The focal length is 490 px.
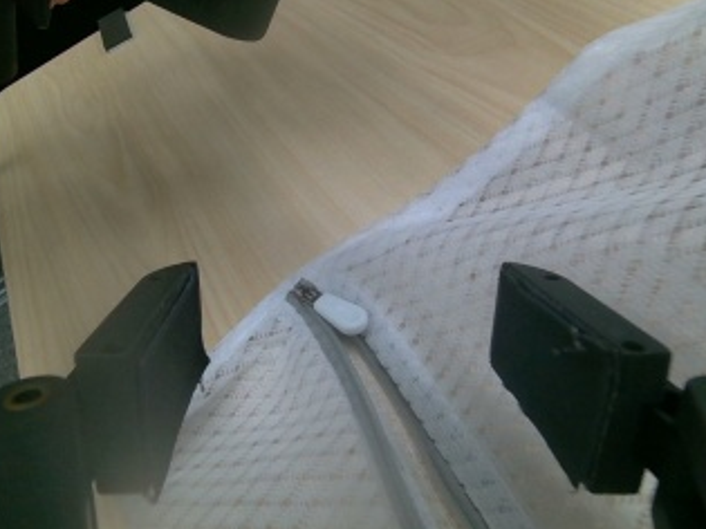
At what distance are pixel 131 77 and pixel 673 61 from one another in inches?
10.68

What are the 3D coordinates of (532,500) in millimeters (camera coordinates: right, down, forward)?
(44, 59, 125)

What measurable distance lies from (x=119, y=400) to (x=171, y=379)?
14 mm

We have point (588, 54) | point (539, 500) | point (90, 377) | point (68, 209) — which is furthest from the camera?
point (68, 209)

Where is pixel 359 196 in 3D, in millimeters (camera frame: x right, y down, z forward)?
(2, -27, 194)

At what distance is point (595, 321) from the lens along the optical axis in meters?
0.078

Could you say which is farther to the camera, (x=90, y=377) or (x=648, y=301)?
(x=648, y=301)

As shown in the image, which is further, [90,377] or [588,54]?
[588,54]

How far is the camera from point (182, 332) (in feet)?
0.283

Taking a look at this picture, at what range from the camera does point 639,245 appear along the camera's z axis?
0.476ft

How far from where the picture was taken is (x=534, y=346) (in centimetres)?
8.8

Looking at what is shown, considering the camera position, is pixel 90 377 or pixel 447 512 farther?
pixel 447 512

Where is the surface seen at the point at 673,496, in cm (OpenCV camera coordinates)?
(4.1, 3.0, 6.6)

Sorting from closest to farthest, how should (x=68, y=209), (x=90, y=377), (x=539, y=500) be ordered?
(x=90, y=377)
(x=539, y=500)
(x=68, y=209)

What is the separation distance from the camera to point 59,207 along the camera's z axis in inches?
9.38

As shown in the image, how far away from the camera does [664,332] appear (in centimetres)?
13.4

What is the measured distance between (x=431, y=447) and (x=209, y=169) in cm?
15.7

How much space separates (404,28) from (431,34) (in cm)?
1.6

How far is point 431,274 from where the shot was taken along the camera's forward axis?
0.549 ft

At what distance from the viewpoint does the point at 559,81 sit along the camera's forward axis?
165mm

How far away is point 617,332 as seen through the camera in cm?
7.5

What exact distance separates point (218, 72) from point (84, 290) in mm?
140

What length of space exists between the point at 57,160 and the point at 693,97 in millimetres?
288
